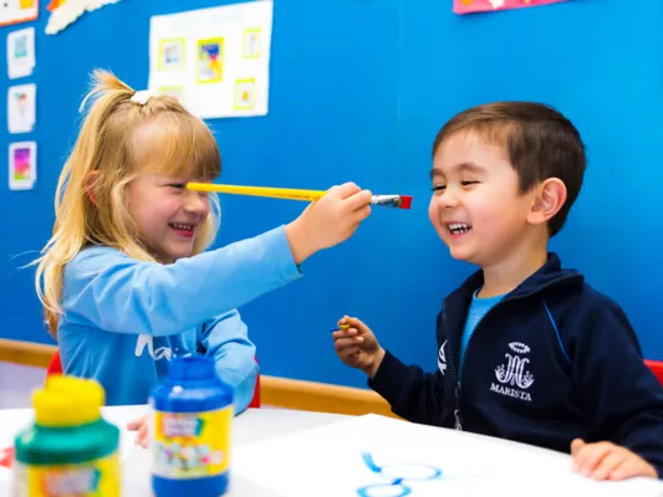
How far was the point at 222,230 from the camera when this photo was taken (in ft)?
5.02

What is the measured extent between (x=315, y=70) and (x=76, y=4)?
715mm

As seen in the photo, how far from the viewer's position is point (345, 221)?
29.1 inches

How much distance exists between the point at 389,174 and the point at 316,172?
170 millimetres

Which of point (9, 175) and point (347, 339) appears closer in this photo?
point (347, 339)

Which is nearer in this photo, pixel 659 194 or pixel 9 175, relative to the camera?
pixel 659 194

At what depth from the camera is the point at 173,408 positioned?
1.58 feet

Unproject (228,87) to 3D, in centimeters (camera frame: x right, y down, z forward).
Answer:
(-22, -34, 150)

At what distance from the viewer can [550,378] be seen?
0.90m

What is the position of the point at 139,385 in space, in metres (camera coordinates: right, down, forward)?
(-0.26, 0.18, 0.94)

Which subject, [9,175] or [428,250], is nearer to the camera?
[428,250]

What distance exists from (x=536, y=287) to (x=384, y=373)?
11.3 inches

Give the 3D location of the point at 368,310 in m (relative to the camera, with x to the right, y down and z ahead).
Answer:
(0.07, 0.12, 1.33)

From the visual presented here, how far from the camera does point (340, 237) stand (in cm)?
74

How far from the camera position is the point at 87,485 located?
370 mm

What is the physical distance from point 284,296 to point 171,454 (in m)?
0.97

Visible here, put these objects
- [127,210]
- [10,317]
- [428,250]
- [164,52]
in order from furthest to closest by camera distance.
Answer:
[10,317]
[164,52]
[428,250]
[127,210]

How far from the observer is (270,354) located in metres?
1.48

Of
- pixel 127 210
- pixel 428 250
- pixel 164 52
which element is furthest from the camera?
pixel 164 52

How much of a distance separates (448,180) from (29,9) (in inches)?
51.5

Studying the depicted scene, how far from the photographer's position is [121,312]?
818 mm

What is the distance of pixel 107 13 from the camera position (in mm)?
1657

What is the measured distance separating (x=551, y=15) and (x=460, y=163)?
31 centimetres
